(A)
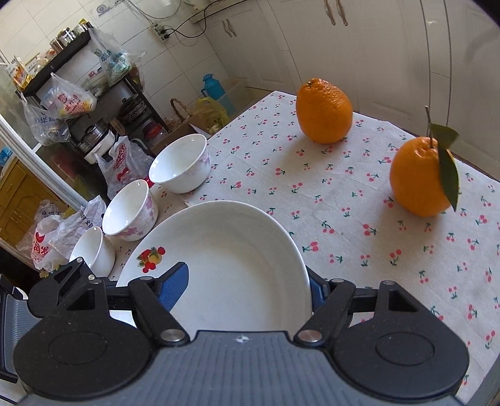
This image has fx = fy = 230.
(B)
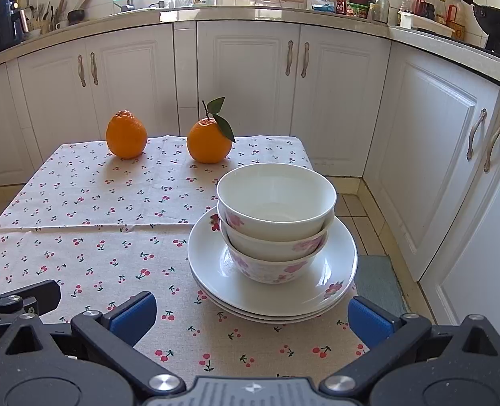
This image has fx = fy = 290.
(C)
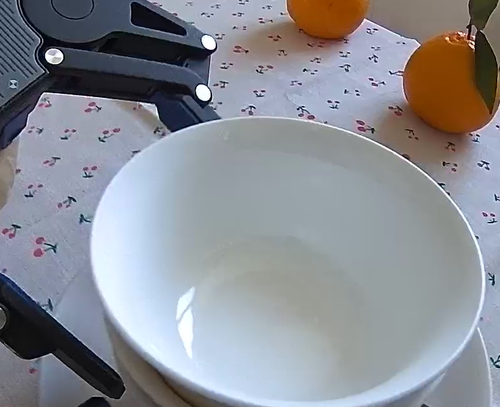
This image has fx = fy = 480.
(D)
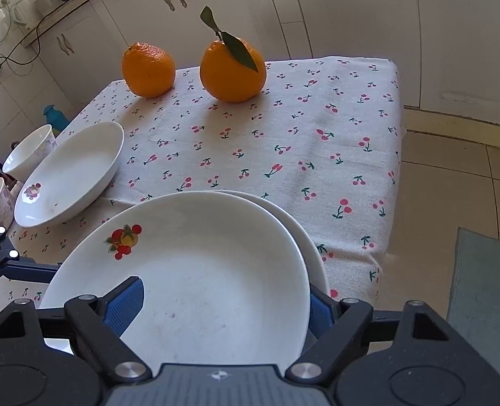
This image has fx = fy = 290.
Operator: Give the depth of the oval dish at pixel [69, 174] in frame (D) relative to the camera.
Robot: Approximately 36.9 cm
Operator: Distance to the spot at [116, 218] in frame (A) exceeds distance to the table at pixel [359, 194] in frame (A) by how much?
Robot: Approximately 12.9 cm
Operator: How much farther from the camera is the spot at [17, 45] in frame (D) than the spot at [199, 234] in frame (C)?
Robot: 108.3 cm
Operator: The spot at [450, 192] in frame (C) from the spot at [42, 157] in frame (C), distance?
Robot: Approximately 28.9 cm
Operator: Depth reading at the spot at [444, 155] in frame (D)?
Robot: Approximately 87.7 cm
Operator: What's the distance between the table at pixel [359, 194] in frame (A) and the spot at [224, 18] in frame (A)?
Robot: Approximately 151.9 cm
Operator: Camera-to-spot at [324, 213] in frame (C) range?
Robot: Approximately 15.4 cm
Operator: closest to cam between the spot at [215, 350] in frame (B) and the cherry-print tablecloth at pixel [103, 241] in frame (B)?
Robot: The spot at [215, 350] in frame (B)
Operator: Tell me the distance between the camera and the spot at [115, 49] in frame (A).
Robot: Approximately 87.8 cm
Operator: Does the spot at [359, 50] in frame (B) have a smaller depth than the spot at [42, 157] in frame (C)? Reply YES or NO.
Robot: NO
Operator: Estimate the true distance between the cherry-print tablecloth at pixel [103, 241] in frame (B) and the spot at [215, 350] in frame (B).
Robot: Approximately 21.7 cm
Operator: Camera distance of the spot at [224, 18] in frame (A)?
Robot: Approximately 109.4 cm
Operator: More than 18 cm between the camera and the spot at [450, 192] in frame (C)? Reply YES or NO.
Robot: YES
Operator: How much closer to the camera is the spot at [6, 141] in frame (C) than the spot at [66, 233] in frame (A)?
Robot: 60.6 cm
